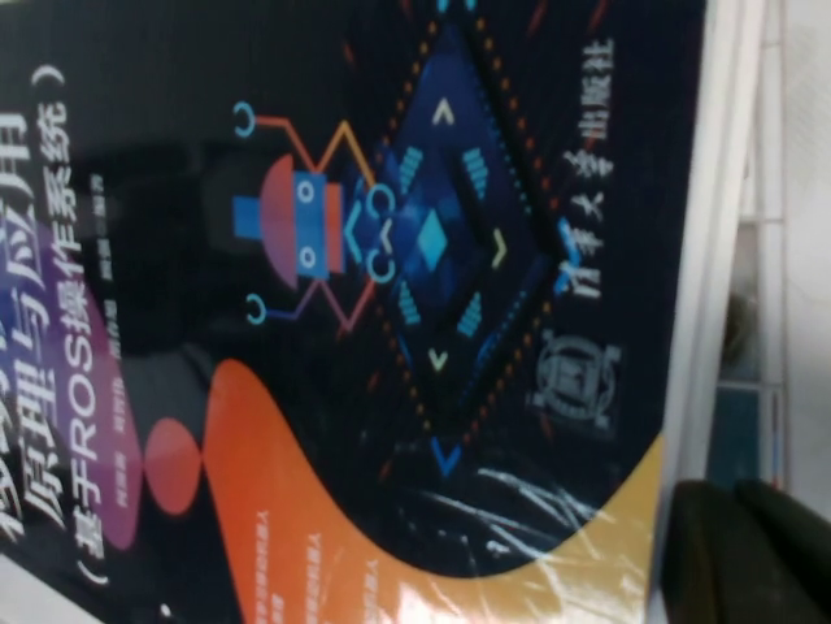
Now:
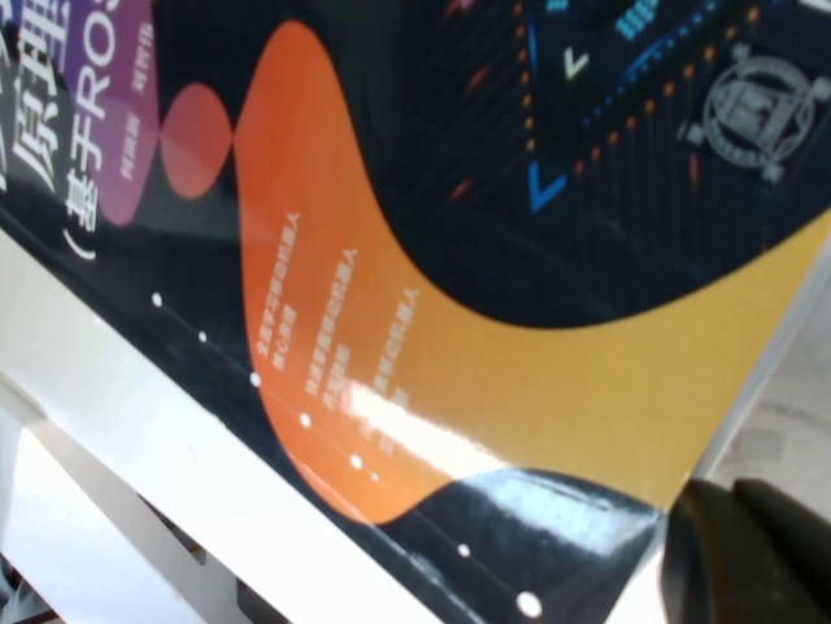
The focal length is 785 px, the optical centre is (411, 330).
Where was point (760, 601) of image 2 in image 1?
on the gripper
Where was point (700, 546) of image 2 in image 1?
on the gripper
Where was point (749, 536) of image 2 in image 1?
on the gripper
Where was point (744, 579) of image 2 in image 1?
on the gripper
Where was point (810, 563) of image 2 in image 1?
on the gripper
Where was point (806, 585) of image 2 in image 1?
on the gripper
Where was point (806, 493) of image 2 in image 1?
out of view
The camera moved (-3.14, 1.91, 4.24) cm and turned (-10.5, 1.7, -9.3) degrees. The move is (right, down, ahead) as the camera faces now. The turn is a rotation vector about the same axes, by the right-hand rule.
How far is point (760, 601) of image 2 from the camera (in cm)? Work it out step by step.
Match in image 1: it moves with the camera, so can't triangulate
Depth ≈ 8.3 cm
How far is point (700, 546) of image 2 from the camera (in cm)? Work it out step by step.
Match in image 1: it moves with the camera, so can't triangulate
Depth ≈ 10.0 cm
